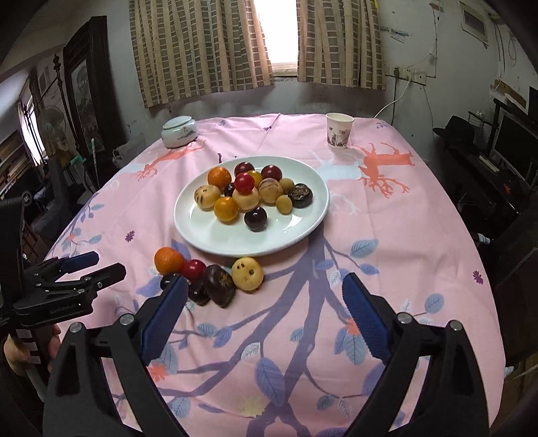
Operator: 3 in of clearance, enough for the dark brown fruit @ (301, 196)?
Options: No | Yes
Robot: Yes
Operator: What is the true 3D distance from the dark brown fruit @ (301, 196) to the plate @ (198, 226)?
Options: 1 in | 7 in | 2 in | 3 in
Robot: 7 in
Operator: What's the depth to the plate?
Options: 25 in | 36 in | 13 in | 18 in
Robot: 13 in
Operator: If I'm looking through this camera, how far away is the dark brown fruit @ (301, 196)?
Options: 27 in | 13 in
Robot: 13 in
